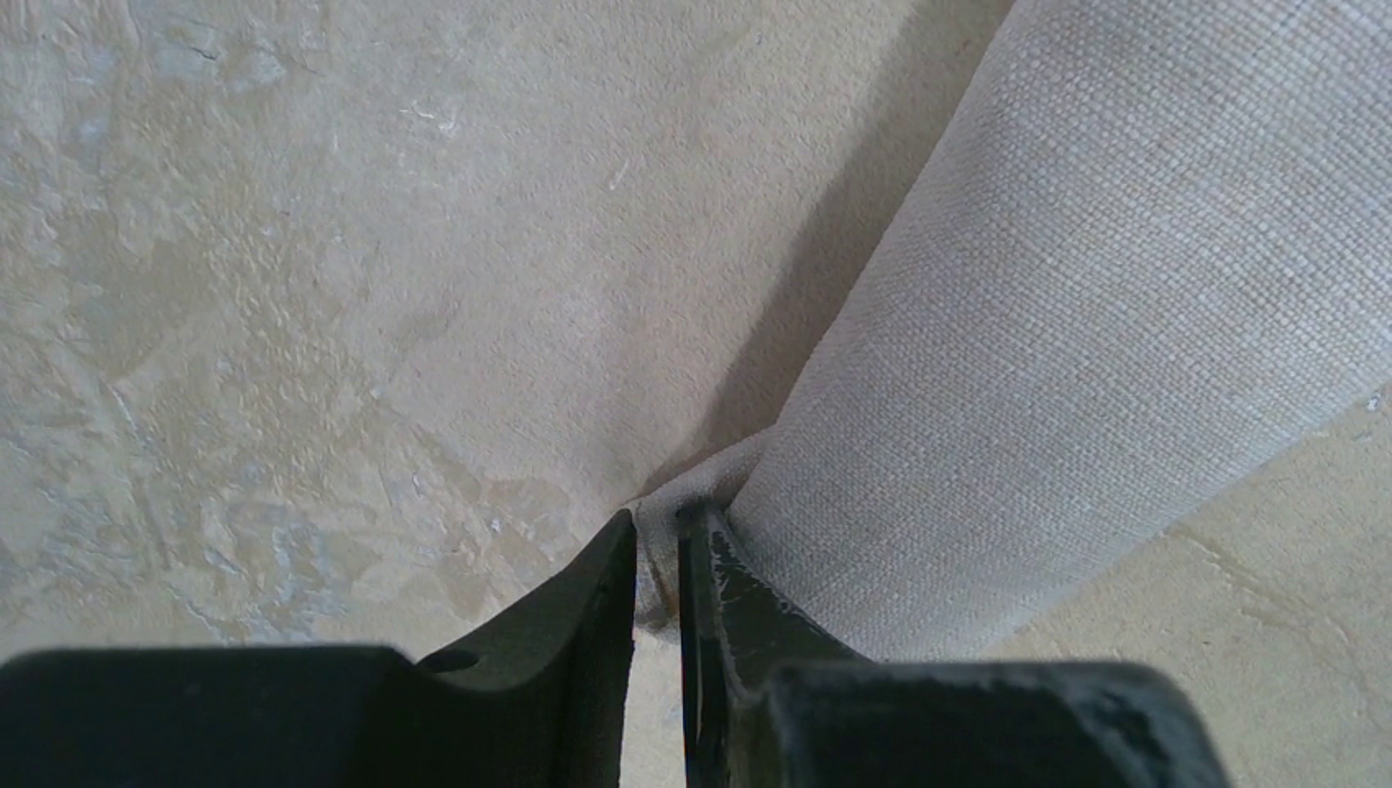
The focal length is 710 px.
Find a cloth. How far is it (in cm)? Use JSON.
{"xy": [1113, 320], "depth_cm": 9.6}
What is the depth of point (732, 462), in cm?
14.5
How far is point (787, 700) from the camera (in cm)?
3.6
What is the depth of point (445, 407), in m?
0.15
